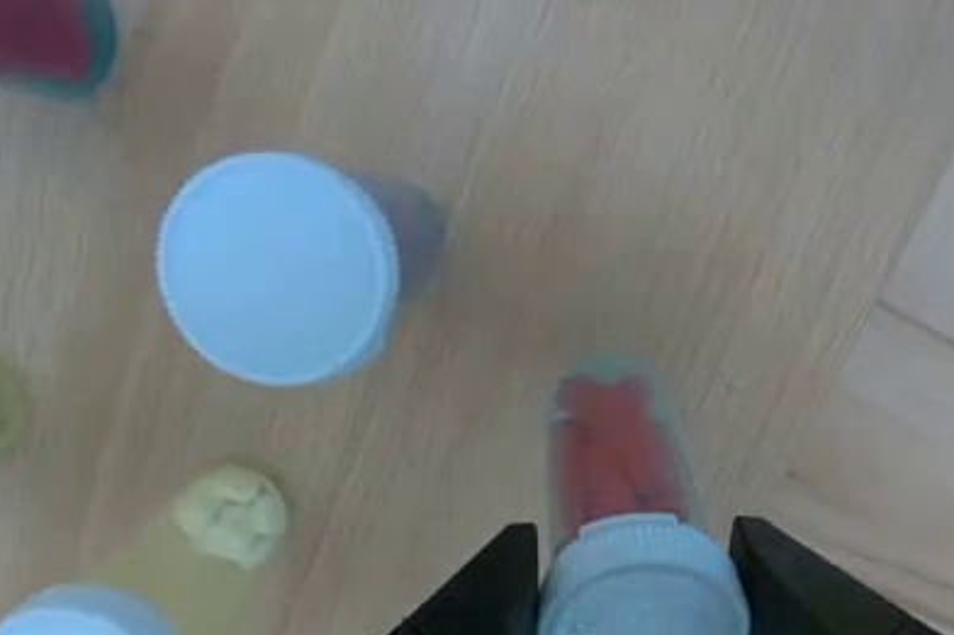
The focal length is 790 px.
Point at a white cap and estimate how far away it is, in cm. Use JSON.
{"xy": [643, 621], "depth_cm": 8.9}
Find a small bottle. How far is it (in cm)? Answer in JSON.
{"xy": [20, 32], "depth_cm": 11.7}
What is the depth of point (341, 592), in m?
0.169
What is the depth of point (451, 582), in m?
0.085
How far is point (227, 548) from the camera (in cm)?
15.8
